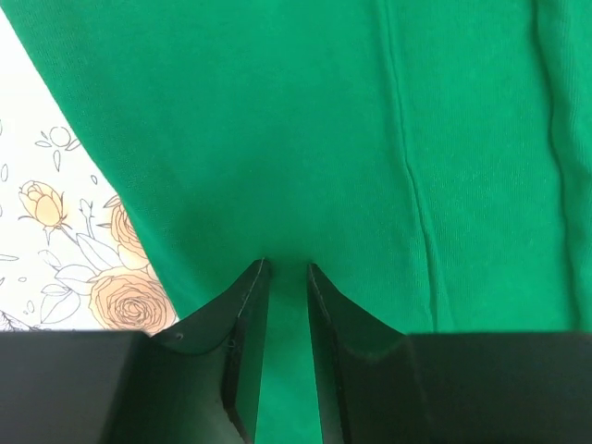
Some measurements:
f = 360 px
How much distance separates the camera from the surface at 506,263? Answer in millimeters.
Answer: 150mm
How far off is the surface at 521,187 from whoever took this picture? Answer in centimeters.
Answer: 13.9cm
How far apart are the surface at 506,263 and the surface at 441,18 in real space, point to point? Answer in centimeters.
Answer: 9.8cm
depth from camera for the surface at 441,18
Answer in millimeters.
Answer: 116mm
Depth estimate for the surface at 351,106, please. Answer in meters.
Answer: 0.127m
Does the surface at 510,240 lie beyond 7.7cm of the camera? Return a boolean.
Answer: True
